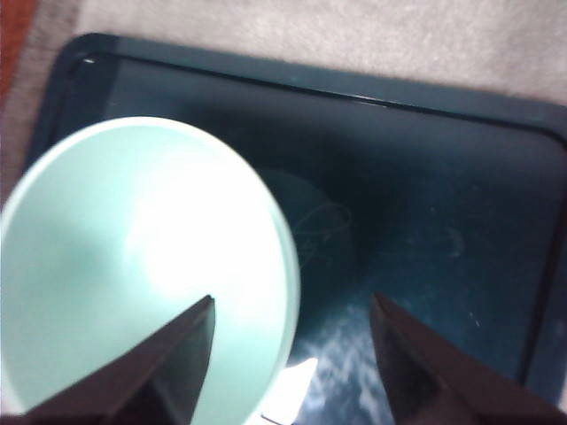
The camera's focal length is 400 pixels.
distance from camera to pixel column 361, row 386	16.4 cm
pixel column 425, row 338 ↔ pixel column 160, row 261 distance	13.4 cm
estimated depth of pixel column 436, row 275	15.9 cm
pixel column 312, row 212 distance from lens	17.5 cm
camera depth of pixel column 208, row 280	18.2 cm
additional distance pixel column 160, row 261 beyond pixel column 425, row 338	9.7 cm
